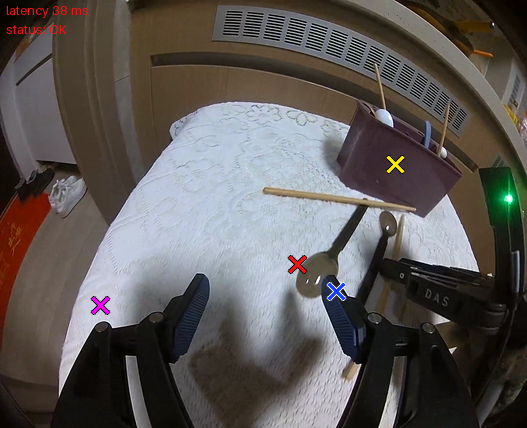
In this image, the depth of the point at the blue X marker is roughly 9.6 centimeters.
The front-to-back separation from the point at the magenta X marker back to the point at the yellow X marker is 9.9 centimeters.
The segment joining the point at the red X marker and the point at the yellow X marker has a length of 18.2 centimeters.
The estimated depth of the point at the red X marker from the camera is 17.7 centimeters.
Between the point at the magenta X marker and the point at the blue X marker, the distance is 17.5 centimeters.
